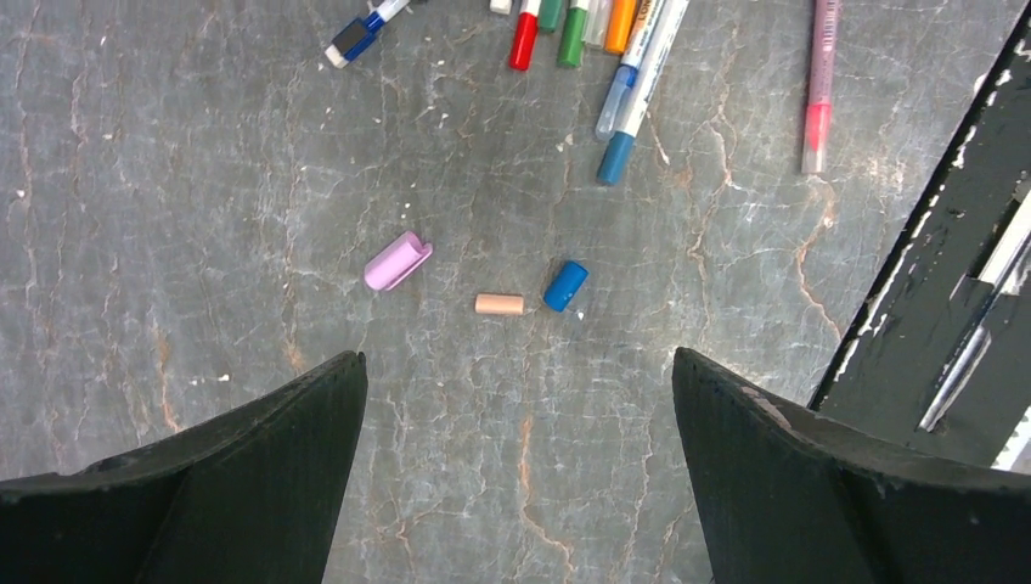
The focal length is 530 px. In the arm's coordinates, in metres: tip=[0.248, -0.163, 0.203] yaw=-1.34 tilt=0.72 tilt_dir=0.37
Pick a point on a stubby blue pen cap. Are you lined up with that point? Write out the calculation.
Stubby blue pen cap: at (567, 282)
Going straight down, the gripper lands at: (555, 274)
Gap right in the picture ≈ 0.007 m
Gap up in the picture ≈ -0.005 m
Picture right, in the arm's axes = (cos(yaw), sin(yaw)) = (cos(-1.34), sin(-1.34)) = (0.229, -0.973)
Picture up, in the arm's axes = (-sin(yaw), cos(yaw)) = (0.973, 0.229)
Move = gap right * picture right + gap up * picture up = 0.007 * (0.229, -0.973) + (-0.005) * (0.973, 0.229) = (-0.003, -0.008) m
Target = tip + move = (0.248, -0.163) + (-0.003, -0.008) = (0.245, -0.171) m
Distance to move = sqrt((-0.003)^2 + (-0.008)^2) = 0.009 m
Lined up (within 0.02 m)? 0.009 < 0.02, so yes
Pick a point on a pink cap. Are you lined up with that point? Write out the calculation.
Pink cap: at (406, 252)
Going straight down, the gripper lands at: (555, 274)
Gap right in the picture ≈ -0.090 m
Gap up in the picture ≈ 0.015 m
Picture right, in the arm's axes = (cos(yaw), sin(yaw)) = (cos(-1.34), sin(-1.34)) = (0.229, -0.973)
Picture up, in the arm's axes = (-sin(yaw), cos(yaw)) = (0.973, 0.229)
Move = gap right * picture right + gap up * picture up = -0.090 * (0.229, -0.973) + 0.015 * (0.973, 0.229) = (-0.006, 0.091) m
Target = tip + move = (0.248, -0.163) + (-0.006, 0.091) = (0.242, -0.072) m
Distance to move = sqrt((-0.006)^2 + 0.091^2) = 0.091 m
Lined up (within 0.02 m)? 0.091 >= 0.02, so no
